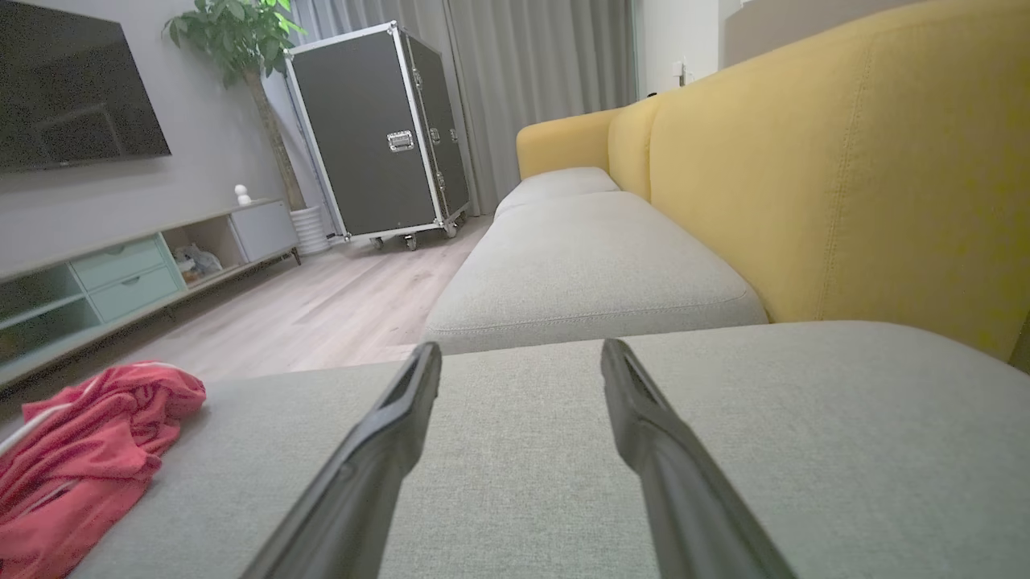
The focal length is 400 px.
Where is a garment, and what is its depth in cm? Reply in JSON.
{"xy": [88, 435], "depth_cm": 32.7}
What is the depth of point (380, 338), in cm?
145.5
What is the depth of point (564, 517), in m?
0.237
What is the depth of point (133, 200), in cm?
209.0
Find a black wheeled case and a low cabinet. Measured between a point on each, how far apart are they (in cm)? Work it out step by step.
Black wheeled case: pixel (378, 137), depth: about 239.9 cm
Low cabinet: pixel (121, 273), depth: about 172.1 cm
Gap in the image plane: about 130.1 cm
Depth gap = 239.9 - 172.1 = 67.8 cm
Straight-line distance = sqrt(gap in the image plane^2 + depth gap^2) = sqrt(130.1^2 + 67.8^2) = 146.7 cm
